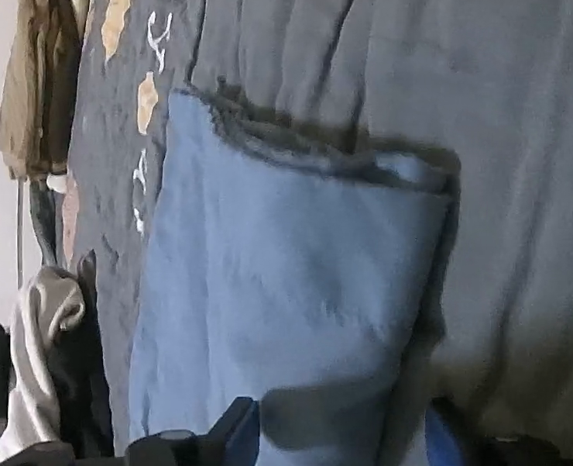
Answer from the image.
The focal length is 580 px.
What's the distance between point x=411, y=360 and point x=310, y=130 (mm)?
107 mm.

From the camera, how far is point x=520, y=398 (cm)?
12.1 cm.

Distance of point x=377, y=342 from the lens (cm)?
14.6 cm.

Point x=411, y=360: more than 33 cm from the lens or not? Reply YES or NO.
NO.

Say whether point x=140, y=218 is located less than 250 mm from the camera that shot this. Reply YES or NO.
NO.

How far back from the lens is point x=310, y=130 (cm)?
22.2 cm.

